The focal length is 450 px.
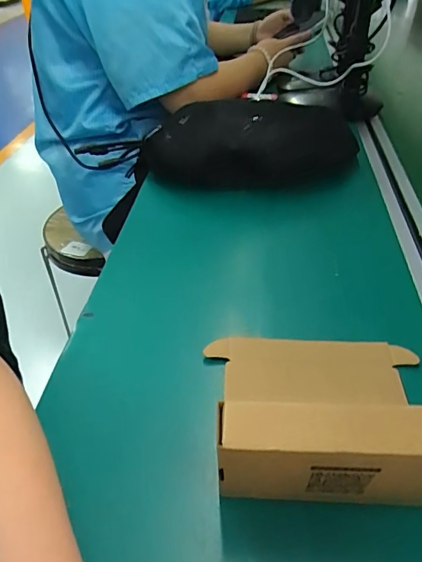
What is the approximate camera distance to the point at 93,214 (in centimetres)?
83.3

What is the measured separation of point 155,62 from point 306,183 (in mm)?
301

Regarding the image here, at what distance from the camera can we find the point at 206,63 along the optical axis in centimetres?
68.0

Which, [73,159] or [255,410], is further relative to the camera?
[73,159]

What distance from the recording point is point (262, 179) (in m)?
0.557

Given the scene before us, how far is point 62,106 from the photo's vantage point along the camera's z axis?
77.3cm

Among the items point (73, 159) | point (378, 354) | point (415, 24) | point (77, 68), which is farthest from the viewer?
point (415, 24)

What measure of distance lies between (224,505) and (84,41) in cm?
67.3

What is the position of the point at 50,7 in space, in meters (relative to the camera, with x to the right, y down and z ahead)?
(-0.232, -0.396, 0.651)

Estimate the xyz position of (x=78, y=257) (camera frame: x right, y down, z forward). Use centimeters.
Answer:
(-28.1, -4.9, 95.3)

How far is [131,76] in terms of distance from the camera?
711 millimetres

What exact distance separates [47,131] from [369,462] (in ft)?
2.530

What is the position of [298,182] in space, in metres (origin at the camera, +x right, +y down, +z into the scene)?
(0.109, -0.122, 0.559)

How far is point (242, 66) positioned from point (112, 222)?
0.377 meters

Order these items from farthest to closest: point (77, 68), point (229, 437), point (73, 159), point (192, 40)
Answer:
1. point (73, 159)
2. point (77, 68)
3. point (192, 40)
4. point (229, 437)

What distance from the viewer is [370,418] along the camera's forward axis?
21.8 cm

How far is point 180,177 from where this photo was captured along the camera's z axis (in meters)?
0.577

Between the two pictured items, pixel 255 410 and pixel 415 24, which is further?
pixel 415 24

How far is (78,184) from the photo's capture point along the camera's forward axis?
2.743 feet

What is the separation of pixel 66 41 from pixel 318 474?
71.6 cm

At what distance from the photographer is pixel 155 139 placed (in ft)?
1.917

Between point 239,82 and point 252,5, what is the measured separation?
2.647 feet

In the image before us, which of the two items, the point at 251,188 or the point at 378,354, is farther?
the point at 251,188
